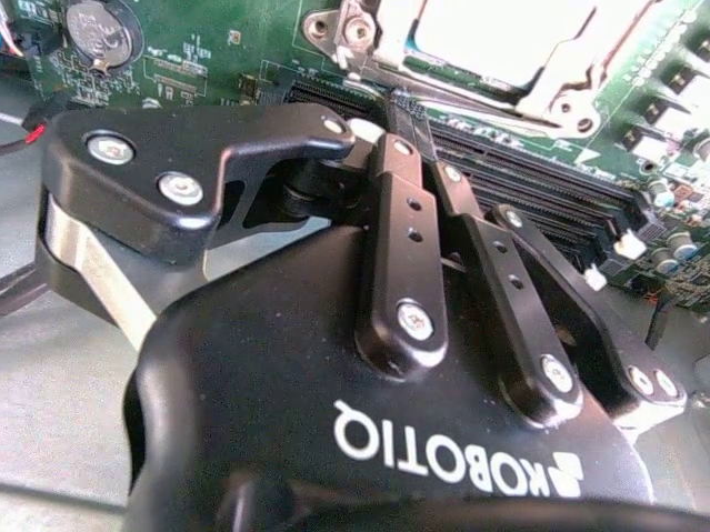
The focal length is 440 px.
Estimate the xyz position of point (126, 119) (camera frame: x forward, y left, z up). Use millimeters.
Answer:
(75, 39, 25)

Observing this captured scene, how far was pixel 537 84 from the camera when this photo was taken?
13.5cm

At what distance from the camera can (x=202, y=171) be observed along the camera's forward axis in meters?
0.075

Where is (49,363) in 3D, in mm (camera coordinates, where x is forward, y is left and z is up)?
(109, 76, -24)

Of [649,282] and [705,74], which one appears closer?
[705,74]

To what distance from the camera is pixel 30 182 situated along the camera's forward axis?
146mm

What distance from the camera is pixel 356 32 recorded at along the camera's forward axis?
5.13 inches

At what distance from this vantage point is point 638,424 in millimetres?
81

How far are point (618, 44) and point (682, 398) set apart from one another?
101 mm

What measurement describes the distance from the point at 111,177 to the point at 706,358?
218 mm

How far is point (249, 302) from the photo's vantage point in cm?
6.1

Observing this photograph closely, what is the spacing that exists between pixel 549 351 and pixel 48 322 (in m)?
0.122

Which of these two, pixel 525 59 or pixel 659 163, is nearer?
pixel 525 59

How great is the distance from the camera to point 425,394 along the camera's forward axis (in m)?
0.061

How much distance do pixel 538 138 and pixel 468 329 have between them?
0.106m

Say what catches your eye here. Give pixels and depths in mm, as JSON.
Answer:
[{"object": "cpu cover", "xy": [560, 99], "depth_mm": 138}]

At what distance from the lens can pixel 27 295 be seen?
10.5cm

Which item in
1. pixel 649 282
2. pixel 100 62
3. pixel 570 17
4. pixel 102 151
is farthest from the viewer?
pixel 649 282
